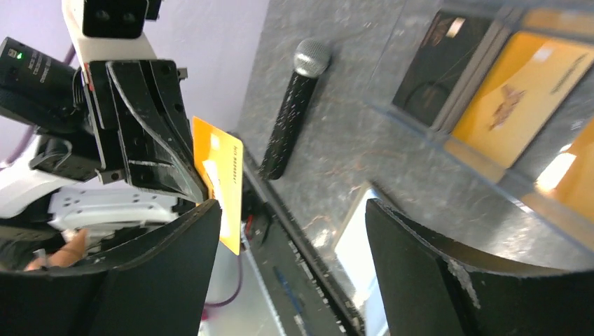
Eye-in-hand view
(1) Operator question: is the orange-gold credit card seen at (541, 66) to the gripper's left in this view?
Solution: No
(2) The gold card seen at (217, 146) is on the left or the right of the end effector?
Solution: Left
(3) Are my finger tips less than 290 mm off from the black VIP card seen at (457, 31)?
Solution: Yes
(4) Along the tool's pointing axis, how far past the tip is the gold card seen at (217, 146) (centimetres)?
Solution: 4.0 cm
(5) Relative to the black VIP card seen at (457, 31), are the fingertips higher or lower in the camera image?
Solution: Lower
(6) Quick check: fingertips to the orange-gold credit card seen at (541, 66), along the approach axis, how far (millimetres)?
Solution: 101 mm
